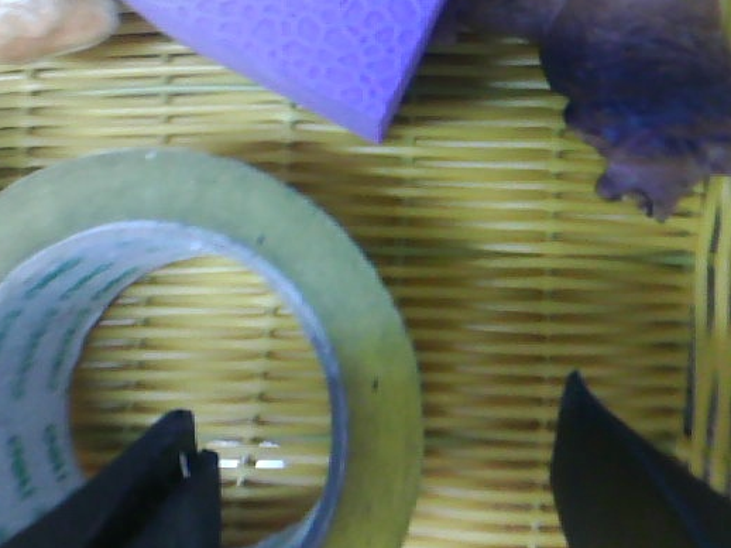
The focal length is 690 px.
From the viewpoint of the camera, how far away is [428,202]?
18.8 centimetres

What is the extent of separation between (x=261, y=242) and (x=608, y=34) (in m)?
0.089

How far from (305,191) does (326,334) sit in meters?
0.064

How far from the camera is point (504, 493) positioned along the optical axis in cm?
18.4

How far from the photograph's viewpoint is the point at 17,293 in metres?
0.144

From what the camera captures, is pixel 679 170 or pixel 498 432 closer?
pixel 679 170

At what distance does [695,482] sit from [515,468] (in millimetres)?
101

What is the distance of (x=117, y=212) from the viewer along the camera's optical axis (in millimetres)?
141

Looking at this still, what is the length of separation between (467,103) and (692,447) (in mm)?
106

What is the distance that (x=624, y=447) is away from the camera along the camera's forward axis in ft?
0.308

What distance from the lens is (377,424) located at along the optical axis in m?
0.135

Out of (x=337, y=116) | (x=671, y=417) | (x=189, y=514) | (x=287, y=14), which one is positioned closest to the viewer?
(x=189, y=514)

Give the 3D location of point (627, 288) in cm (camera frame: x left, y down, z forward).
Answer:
(-6.9, 0.4, 18.4)

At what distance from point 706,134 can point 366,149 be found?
83mm

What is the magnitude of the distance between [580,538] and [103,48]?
168 millimetres

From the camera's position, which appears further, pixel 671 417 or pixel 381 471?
pixel 671 417

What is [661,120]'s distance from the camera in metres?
0.156

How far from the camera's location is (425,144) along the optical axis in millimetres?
189

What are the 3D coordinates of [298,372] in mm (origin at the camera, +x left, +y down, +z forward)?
(18, 27, 189)

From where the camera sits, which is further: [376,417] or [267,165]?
[267,165]

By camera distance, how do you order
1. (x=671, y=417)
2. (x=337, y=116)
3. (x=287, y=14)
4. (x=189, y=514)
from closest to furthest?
(x=189, y=514)
(x=287, y=14)
(x=337, y=116)
(x=671, y=417)

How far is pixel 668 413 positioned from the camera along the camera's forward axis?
18.2 cm

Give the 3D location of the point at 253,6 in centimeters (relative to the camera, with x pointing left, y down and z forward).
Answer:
(2.1, -4.9, 12.9)
